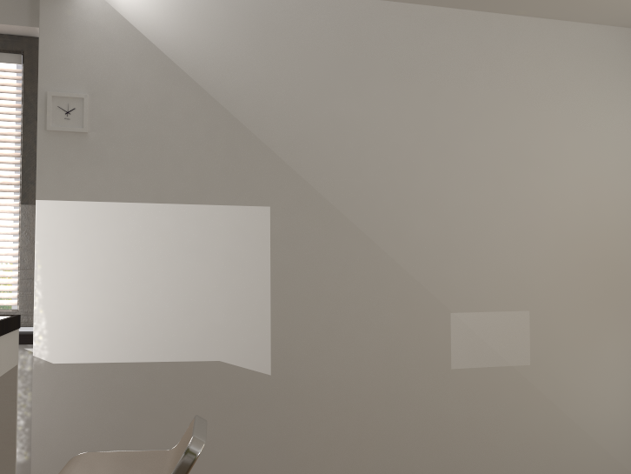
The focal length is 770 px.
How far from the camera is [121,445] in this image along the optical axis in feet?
12.0

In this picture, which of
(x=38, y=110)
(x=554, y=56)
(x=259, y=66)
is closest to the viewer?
(x=38, y=110)

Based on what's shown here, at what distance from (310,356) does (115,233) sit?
1.13m

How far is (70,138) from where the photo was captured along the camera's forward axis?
3.69 metres

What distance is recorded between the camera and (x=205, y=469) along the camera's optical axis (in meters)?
3.74

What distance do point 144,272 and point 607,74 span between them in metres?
2.78

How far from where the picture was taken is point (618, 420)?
426 cm

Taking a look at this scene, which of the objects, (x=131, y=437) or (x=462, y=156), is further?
(x=462, y=156)

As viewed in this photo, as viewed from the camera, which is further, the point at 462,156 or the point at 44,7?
the point at 462,156

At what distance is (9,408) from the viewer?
306cm

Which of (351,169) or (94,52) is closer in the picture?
(94,52)

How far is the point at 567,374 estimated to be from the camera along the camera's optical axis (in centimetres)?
420

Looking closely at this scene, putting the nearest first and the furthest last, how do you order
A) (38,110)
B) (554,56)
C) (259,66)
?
(38,110) < (259,66) < (554,56)

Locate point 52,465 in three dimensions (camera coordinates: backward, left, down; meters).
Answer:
(-3.59, 1.22, 1.06)

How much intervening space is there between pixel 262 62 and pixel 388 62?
661mm

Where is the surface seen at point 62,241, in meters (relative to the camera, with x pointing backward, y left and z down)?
(-3.66, 1.18, 0.02)

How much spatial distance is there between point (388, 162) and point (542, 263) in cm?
103

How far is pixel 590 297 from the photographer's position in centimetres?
425

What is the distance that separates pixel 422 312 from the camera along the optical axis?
4031mm

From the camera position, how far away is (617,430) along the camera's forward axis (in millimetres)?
4252

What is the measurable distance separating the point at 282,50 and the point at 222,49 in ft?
0.98

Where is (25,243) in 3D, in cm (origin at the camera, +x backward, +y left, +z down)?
(-387, 143, 3)

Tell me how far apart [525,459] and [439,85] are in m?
2.08
